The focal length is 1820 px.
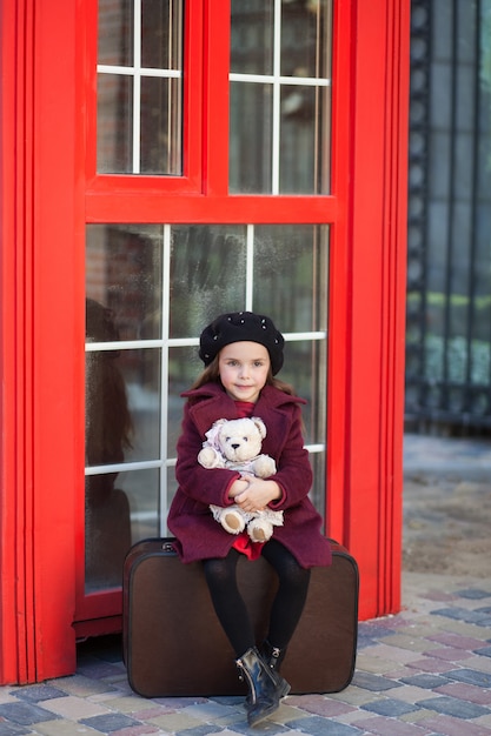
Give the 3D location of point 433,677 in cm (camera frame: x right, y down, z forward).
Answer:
(56, 92, 538)

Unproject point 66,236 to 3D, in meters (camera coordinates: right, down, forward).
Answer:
(-0.51, -0.37, 5.17)

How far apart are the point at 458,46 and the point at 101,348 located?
214 inches

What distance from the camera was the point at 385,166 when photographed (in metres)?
6.00

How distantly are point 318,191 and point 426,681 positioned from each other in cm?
164

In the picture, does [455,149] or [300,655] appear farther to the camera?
[455,149]

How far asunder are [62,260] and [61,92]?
472 millimetres

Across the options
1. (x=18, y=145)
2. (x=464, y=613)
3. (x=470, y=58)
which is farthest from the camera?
(x=470, y=58)

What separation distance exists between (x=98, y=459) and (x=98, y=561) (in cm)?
32

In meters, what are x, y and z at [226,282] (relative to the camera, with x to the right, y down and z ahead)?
(-0.06, -0.27, 5.77)

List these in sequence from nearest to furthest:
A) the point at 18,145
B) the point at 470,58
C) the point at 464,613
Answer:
1. the point at 18,145
2. the point at 464,613
3. the point at 470,58

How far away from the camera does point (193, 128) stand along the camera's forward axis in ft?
18.1

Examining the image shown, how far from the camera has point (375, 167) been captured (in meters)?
5.97

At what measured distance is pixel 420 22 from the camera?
34.1 feet

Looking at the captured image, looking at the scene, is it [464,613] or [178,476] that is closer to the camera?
[178,476]

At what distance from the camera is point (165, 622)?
510 cm

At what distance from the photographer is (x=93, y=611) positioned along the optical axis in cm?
546

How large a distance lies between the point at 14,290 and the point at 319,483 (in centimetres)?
146

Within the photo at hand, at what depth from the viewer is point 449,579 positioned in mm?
6940

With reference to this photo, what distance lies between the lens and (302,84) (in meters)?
5.87

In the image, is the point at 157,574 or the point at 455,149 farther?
the point at 455,149

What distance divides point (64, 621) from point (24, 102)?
59.2 inches

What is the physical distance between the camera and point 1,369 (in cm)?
506
